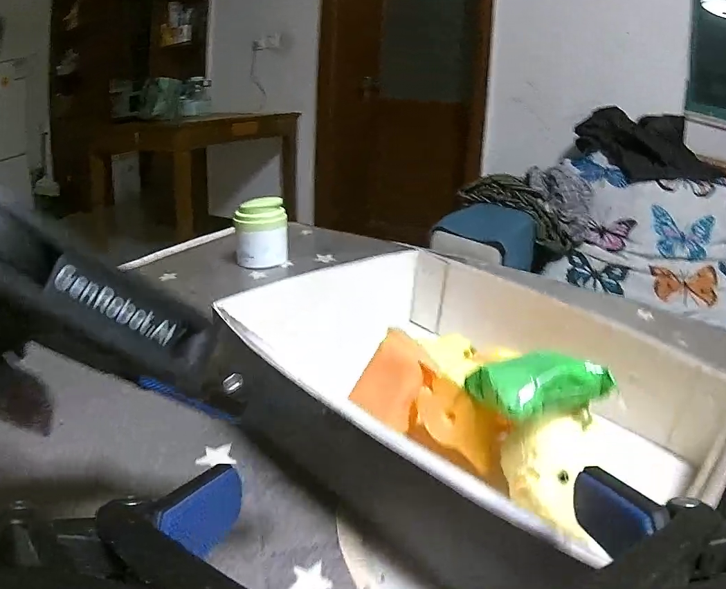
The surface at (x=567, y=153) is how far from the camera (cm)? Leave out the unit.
172.1
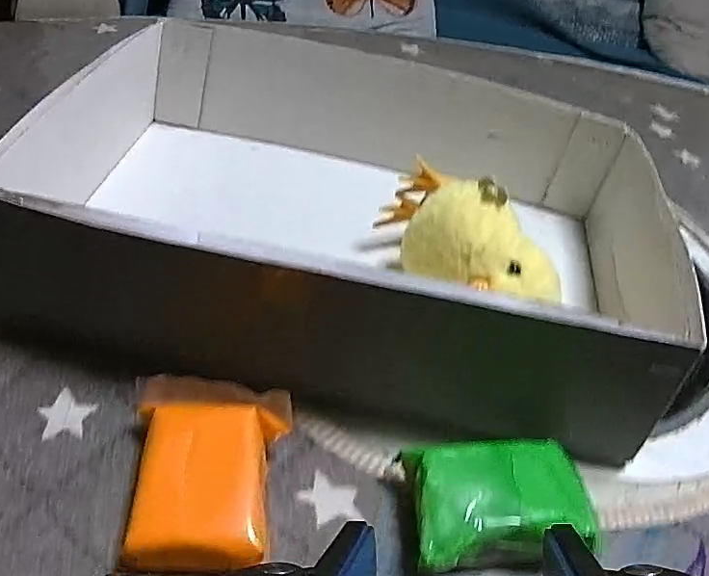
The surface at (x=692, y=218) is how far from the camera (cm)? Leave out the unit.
44.4
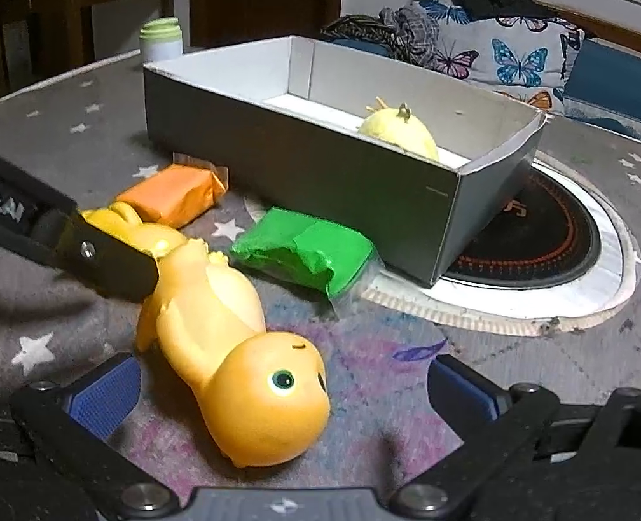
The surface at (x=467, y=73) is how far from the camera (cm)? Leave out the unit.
160.4
